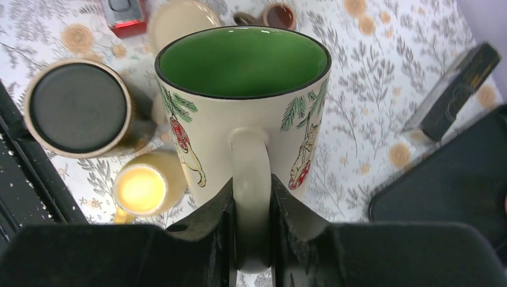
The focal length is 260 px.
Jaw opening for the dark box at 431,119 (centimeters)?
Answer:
A gripper closing on the dark box at 431,119 needs an opening of about 5.4 cm.
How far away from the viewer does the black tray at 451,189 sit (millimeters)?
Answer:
From the lens, the black tray at 451,189 is about 449 mm away.
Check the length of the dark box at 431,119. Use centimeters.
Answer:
The actual length of the dark box at 431,119 is close to 19.1 cm.
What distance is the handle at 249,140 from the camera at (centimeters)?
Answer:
From the lens, the handle at 249,140 is about 11.6 cm away.
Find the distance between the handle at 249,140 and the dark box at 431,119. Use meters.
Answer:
The actual distance between the handle at 249,140 and the dark box at 431,119 is close to 0.389 m.
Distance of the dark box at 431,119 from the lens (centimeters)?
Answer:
The dark box at 431,119 is at a depth of 39.2 cm.
